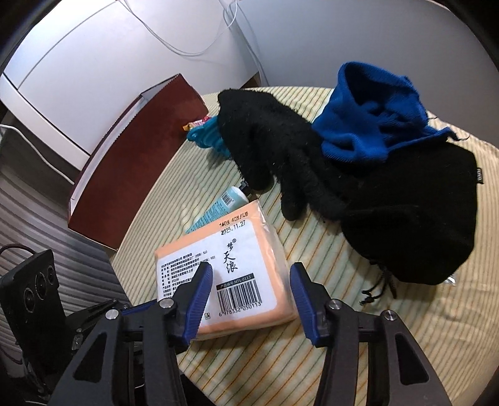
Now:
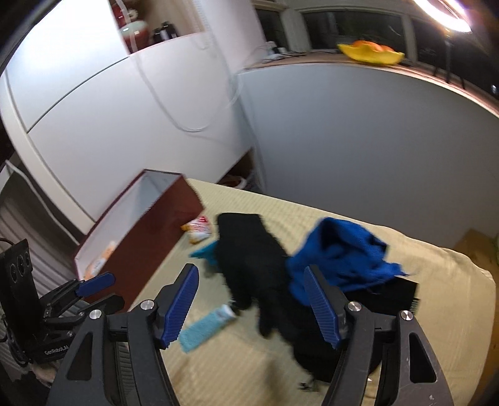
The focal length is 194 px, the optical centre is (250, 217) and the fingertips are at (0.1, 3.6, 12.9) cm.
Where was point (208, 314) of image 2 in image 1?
[212, 204]
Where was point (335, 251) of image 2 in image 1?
[369, 106]
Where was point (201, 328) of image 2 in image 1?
[203, 224]
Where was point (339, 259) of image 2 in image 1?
[377, 114]
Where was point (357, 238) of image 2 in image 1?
[395, 76]
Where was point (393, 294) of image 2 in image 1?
[455, 157]
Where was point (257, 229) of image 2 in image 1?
[268, 100]
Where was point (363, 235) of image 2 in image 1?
[399, 77]
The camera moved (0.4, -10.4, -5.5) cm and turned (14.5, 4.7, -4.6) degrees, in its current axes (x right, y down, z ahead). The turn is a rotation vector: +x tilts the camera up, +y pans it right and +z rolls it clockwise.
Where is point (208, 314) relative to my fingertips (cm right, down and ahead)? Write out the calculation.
Match in image 1: (212, 204)
Lens distortion: too large to triangulate
Estimated depth ~ 24.6 cm
Right of the camera ~ -6.0 cm
Down from the camera ~ 13.7 cm
Offset = (right, down, depth) - fingertips = (-6.0, 13.7, 24.6) - (0.1, 3.6, 12.9) = (-6.1, 10.1, 11.7) cm
Would the fingertips close on that exact spot? no
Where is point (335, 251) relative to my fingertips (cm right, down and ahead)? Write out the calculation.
Match in image 1: (369, 106)
Lens distortion: too large to triangulate
Estimated depth ~ 21.5 cm
Right of the camera ~ 10.1 cm
Down from the camera ~ 4.1 cm
Offset = (right, down, depth) - fingertips = (10.1, 4.1, 21.5) - (0.1, 3.6, 12.9) = (10.0, 0.5, 8.6) cm
Would the fingertips close on that exact spot? no
